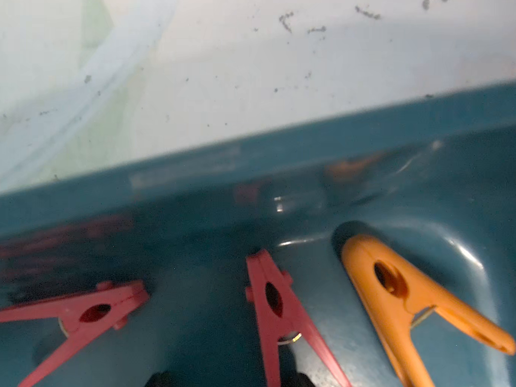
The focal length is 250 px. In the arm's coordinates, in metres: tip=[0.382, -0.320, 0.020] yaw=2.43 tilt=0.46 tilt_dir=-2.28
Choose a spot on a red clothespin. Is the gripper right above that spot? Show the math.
Red clothespin: at (283, 317)
Going straight down, the gripper lands at: (229, 375)
Error right in the picture: about 0.019 m
Error up in the picture: about 0.022 m
Picture right, in the arm's axes = (cos(yaw), sin(yaw)) = (cos(2.43), sin(2.43)) = (-0.757, 0.653)
Picture up, in the arm's axes = (-sin(yaw), cos(yaw)) = (-0.653, -0.757)
Move = error right * picture right + error up * picture up = 0.019 * (-0.757, 0.653) + 0.022 * (-0.653, -0.757) = (-0.029, -0.004) m
New position = tip + move = (0.382, -0.320) + (-0.029, -0.004) = (0.353, -0.324) m
Length of the move = sqrt((-0.029)^2 + (-0.004)^2) = 0.029 m
Lined up (within 0.02 m)? 0.029 >= 0.02, so no
